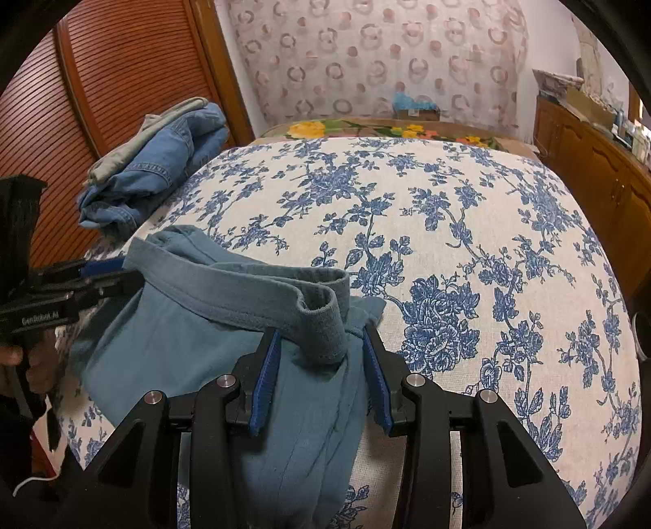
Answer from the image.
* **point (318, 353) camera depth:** 105 millimetres
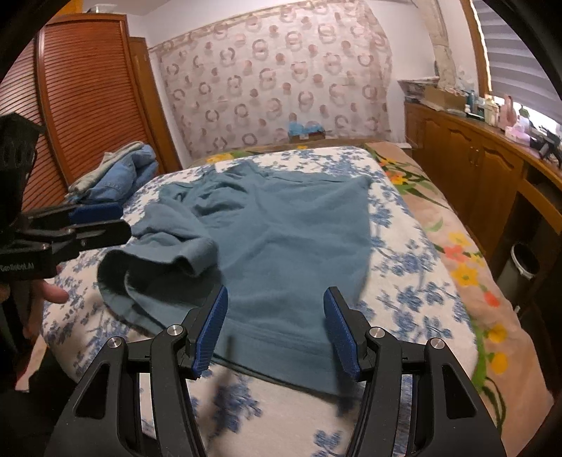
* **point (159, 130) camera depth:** 1882 millimetres
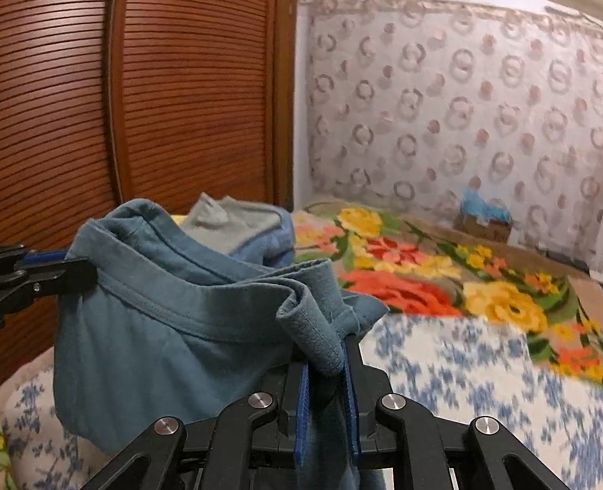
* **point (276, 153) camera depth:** 1379 millimetres
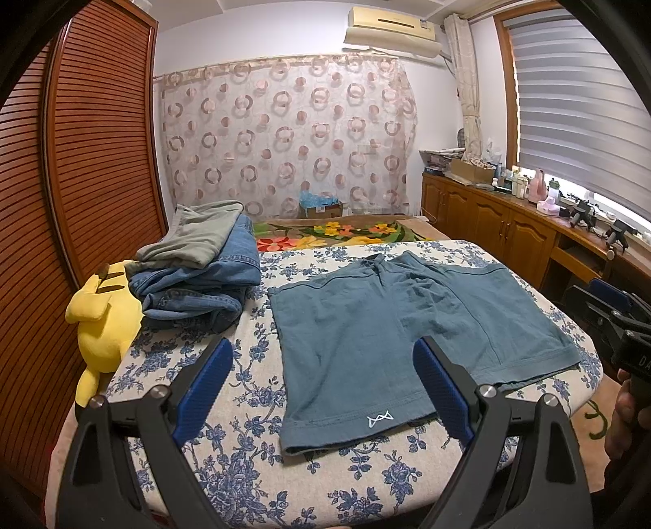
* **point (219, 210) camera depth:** 422 millimetres
